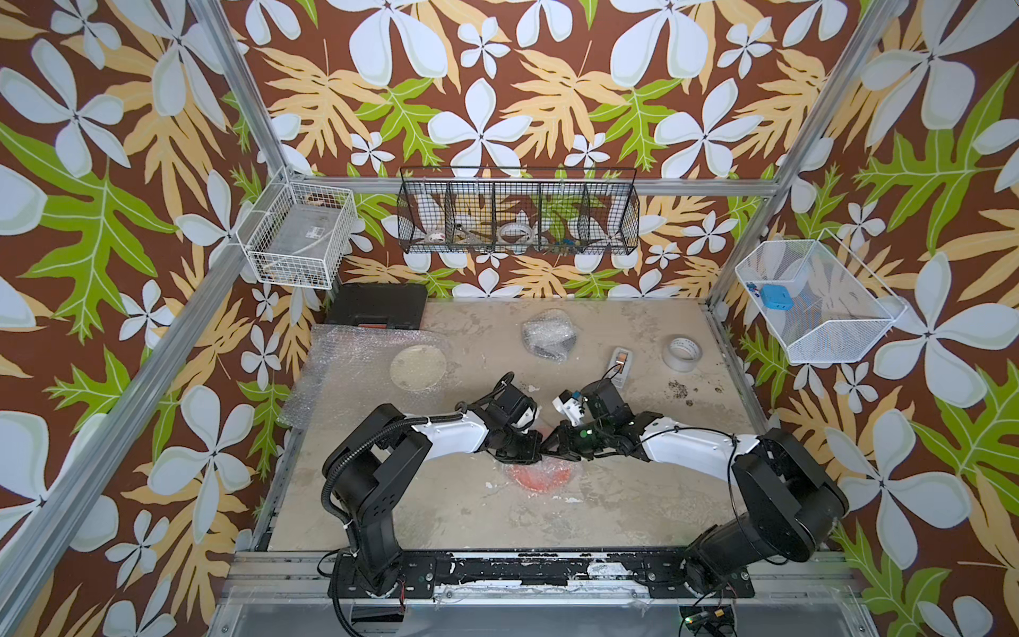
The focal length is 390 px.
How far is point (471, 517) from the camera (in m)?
0.829
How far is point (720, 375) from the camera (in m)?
1.057
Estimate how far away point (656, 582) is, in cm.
74.8
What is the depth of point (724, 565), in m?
0.615
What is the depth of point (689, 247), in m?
1.117
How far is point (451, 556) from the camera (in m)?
0.783
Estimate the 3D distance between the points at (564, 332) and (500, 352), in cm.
19.1
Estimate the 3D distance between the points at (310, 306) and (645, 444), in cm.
93.2
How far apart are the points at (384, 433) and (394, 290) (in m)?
0.814
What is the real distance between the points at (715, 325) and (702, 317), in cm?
5.4
